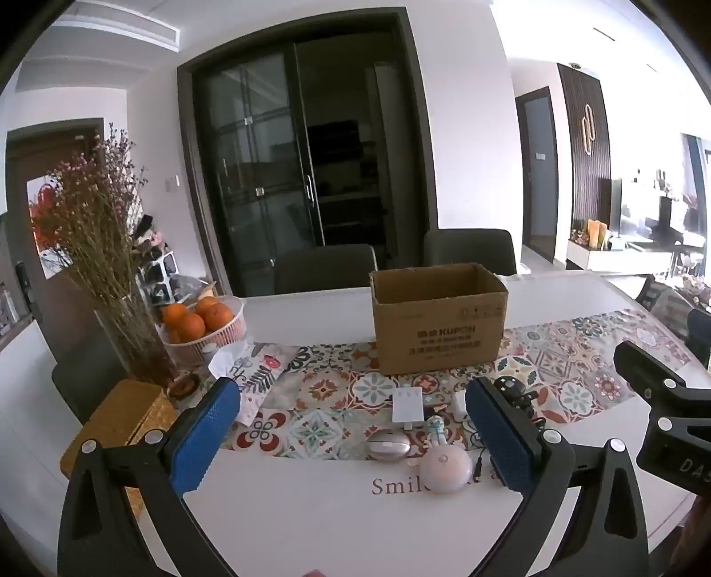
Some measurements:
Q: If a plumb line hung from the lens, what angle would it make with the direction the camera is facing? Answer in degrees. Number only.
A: 66
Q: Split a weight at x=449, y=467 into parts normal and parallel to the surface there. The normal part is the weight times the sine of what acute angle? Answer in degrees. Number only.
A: 83
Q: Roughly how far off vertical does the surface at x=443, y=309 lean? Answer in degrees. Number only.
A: 1
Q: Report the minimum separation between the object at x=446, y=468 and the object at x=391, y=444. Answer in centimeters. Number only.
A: 2.8
